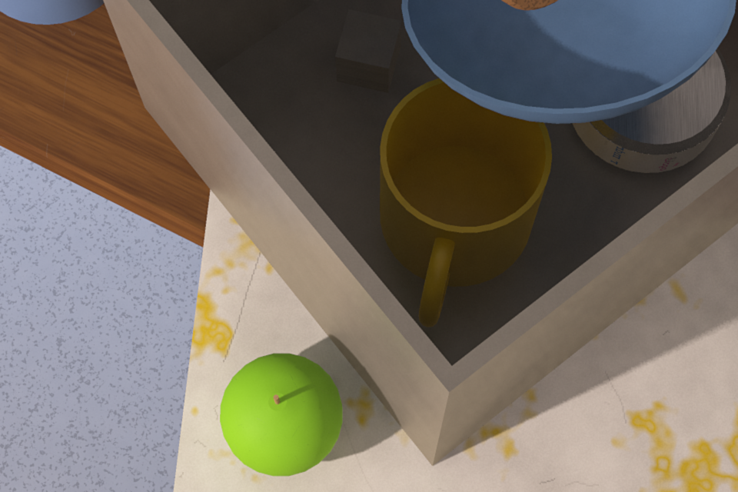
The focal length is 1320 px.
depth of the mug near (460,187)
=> The mug near (460,187) is at a depth of 72.9 cm.
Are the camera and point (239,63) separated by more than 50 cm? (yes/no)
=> yes
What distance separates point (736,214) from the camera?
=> Looking through the camera, point (736,214) is about 69.1 cm away.
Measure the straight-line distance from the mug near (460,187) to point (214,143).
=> The Euclidean distance from the mug near (460,187) to point (214,143) measures 16.1 cm.
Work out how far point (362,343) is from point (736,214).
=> Measured in 3D, the distance from point (362,343) to point (736,214) is 21.4 cm.
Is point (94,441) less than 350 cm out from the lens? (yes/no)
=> yes
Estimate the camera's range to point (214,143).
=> Point (214,143) sits 62.8 cm from the camera.
